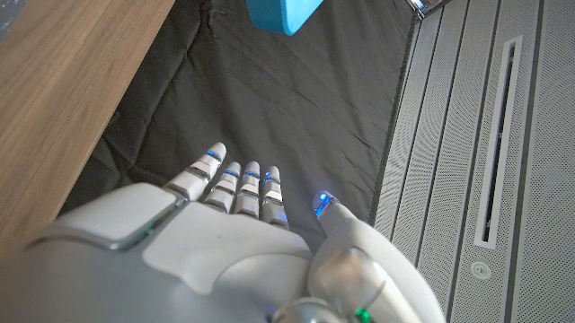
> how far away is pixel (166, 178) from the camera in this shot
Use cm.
Roughly 45.4 cm from the viewpoint.
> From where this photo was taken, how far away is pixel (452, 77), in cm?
About 146.8 cm.
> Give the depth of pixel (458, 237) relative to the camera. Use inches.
Approximately 43.5 in.
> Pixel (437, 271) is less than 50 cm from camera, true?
No
